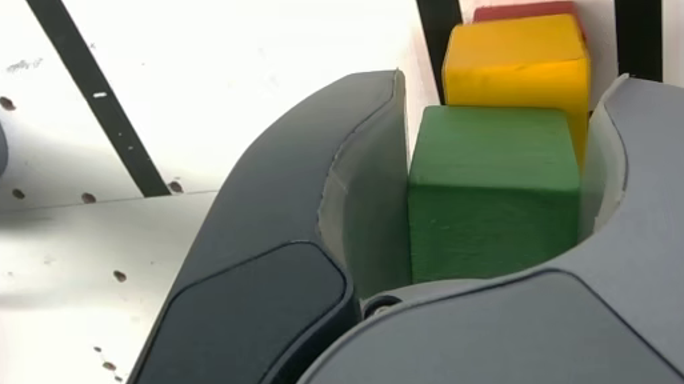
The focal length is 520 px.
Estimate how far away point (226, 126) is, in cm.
27.3
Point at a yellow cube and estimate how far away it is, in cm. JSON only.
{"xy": [523, 62], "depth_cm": 14.9}
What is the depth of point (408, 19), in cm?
22.7
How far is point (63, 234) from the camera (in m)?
0.34
